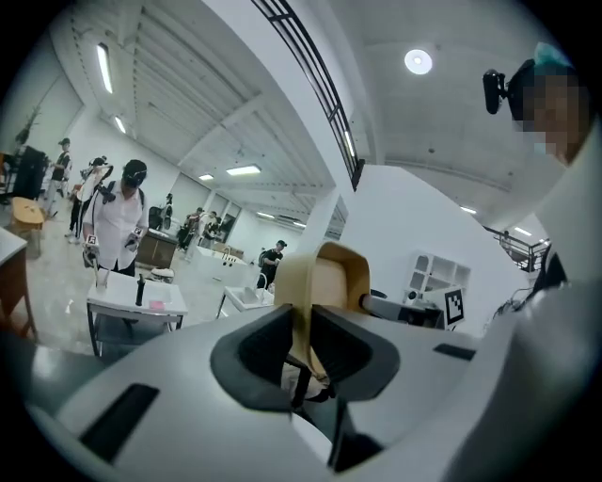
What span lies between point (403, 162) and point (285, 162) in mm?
4499

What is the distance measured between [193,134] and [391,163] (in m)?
6.003

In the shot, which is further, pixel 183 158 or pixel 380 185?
pixel 183 158

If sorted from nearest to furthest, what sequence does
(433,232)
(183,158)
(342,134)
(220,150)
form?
(433,232), (342,134), (220,150), (183,158)

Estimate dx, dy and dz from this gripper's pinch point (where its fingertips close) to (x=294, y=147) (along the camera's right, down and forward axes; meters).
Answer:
(-0.089, -1.377, 1.758)

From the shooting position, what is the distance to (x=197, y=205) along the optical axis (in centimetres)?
488.3

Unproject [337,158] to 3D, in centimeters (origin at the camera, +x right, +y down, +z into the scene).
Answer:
(51.4, -111.2, 180.6)

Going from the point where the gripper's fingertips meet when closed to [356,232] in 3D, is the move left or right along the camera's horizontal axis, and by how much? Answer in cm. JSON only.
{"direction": "right", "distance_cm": 101.7}

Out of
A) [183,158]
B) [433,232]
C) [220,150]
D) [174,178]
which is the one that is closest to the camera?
[433,232]

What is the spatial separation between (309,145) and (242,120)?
1.122 metres

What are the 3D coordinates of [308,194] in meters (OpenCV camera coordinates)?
(0.171, -0.878, 2.784)

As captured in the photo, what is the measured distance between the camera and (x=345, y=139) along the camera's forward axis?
2212mm

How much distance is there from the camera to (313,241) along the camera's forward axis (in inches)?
77.02

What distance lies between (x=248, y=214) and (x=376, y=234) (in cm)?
492.0

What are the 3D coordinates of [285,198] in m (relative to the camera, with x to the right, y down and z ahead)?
(-0.440, -1.169, 4.069)

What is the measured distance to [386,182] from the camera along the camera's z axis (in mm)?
2515

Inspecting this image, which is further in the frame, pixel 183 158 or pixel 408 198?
pixel 183 158

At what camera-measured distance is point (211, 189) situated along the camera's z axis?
16.380 ft

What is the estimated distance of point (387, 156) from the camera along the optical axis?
13.974 feet

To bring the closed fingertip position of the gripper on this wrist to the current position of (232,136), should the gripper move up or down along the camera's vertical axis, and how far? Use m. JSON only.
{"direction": "up", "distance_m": 1.767}

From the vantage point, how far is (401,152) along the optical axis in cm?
374.9

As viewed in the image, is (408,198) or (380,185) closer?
(408,198)

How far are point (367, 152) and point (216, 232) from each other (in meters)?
5.575

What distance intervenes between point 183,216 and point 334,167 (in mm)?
5708

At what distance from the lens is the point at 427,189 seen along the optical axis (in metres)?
2.041

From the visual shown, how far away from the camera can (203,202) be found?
16.563ft

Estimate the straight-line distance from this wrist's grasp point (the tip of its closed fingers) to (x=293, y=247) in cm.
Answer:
534.1
